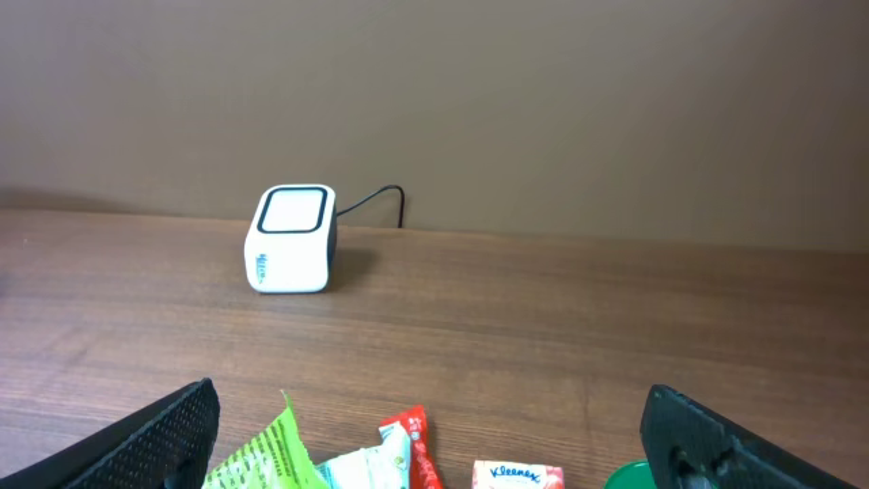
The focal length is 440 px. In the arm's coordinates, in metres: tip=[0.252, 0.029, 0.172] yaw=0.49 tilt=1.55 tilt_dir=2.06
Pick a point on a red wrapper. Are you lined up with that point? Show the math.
Red wrapper: at (412, 419)
Spot straight below the gripper: below the image
Error right in the image ≈ -0.013 m
Error up in the image ≈ 0.158 m
Image right, in the arm's axes = (cos(yaw), sin(yaw)) = (cos(0.49), sin(0.49)) = (0.882, 0.471)
Image up, in the arm's axes = (-sin(yaw), cos(yaw)) = (-0.471, 0.882)
Move = error right × image right + error up × image up = -0.013 × (0.882, 0.471) + 0.158 × (-0.471, 0.882) = (-0.086, 0.133) m
Target = tip + move = (0.252, 0.029) + (-0.086, 0.133) = (0.166, 0.162) m
Distance to move = √((-0.086)² + 0.133²) = 0.158 m
Lined up (within 0.02 m)? 0.158 ≥ 0.02, so no
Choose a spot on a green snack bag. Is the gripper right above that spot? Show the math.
Green snack bag: at (269, 466)
Spot straight below the gripper: below the image
Error right in the image ≈ -0.091 m
Error up in the image ≈ 0.099 m
Image right, in the arm's axes = (cos(yaw), sin(yaw)) = (cos(0.49), sin(0.49)) = (0.882, 0.471)
Image up, in the arm's axes = (-sin(yaw), cos(yaw)) = (-0.471, 0.882)
Move = error right × image right + error up × image up = -0.091 × (0.882, 0.471) + 0.099 × (-0.471, 0.882) = (-0.127, 0.044) m
Target = tip + move = (0.252, 0.029) + (-0.127, 0.044) = (0.125, 0.073) m
Distance to move = √((-0.127)² + 0.044²) = 0.134 m
Lined up (within 0.02 m)? 0.134 ≥ 0.02, so no
